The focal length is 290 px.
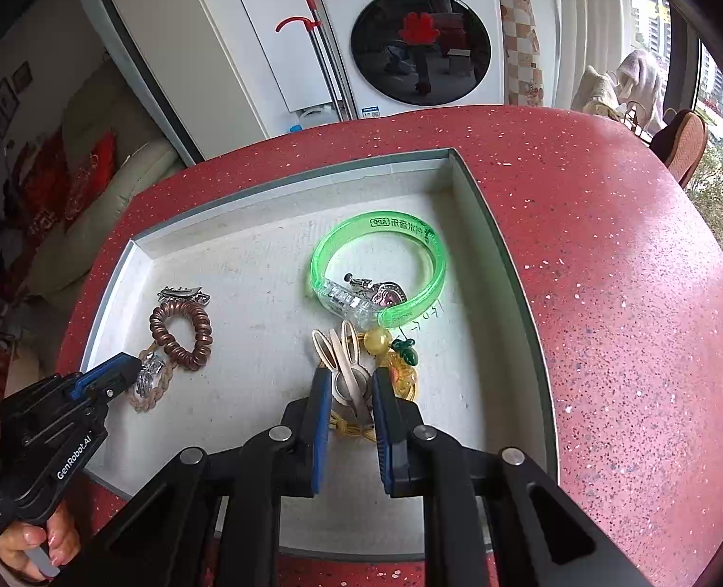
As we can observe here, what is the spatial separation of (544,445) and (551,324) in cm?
7.3

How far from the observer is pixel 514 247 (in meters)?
0.17

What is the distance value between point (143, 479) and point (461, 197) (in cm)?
28.5

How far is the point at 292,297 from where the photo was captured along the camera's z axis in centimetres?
17.3

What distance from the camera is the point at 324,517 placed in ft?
0.34

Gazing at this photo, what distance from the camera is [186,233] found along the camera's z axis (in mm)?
219

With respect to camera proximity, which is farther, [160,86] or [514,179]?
[160,86]

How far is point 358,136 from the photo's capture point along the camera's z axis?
27.2 centimetres

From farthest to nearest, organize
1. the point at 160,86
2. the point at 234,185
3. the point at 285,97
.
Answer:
the point at 285,97, the point at 160,86, the point at 234,185

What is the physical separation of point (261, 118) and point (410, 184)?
825mm

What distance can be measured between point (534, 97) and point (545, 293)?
124.1 centimetres

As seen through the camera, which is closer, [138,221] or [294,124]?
[138,221]

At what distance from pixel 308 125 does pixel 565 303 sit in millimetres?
1184

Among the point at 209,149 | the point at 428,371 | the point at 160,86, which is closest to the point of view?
the point at 428,371

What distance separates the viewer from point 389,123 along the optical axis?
278 mm

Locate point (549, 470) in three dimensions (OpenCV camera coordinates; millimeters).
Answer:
(69, 63, 75)

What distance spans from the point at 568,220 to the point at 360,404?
184 mm

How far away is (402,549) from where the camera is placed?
92 millimetres

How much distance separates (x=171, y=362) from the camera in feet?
0.54

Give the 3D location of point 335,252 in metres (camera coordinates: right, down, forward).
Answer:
(-0.016, -0.026, 0.184)

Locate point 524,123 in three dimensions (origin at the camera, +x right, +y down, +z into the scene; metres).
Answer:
(0.175, -0.182, 0.238)

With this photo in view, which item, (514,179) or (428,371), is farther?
(514,179)

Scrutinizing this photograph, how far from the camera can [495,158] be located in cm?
21.3
